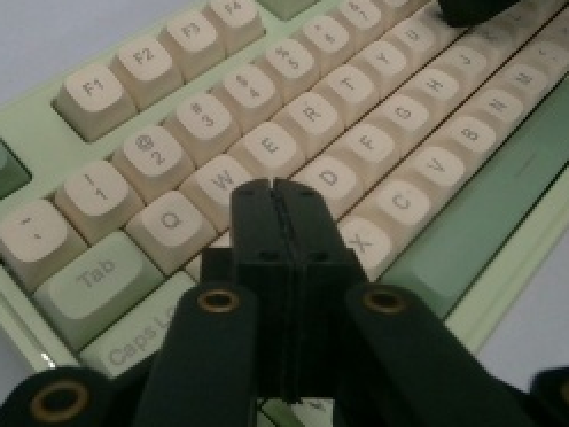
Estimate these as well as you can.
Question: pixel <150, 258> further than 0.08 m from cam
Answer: yes

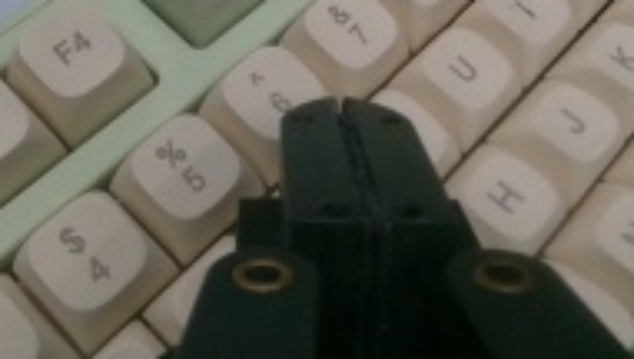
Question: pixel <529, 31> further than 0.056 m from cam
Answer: yes

